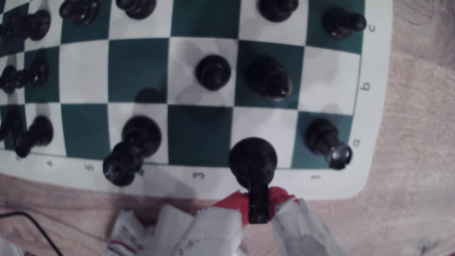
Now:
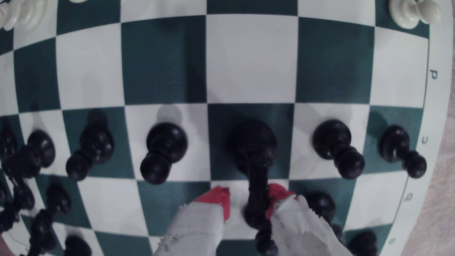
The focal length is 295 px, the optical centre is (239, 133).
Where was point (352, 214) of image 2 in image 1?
[305, 90]
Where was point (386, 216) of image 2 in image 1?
[343, 103]
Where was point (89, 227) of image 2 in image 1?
[59, 100]
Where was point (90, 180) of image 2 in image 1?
[72, 46]
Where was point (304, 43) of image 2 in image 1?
out of view
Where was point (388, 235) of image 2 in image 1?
[351, 132]
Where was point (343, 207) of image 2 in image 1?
[294, 79]
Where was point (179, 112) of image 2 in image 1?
out of view
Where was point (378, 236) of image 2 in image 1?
[339, 129]
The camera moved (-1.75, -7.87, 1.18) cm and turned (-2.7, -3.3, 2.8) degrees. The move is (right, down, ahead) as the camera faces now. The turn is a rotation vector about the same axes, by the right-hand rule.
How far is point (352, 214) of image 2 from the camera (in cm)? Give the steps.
Match in image 1: (305, 90)
Lens distortion: too large to triangulate
Depth by eye ≈ 14.5 cm
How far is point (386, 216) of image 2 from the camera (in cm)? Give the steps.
Match in image 1: (343, 103)
Lens distortion: too large to triangulate
Depth by eye ≈ 14.8 cm
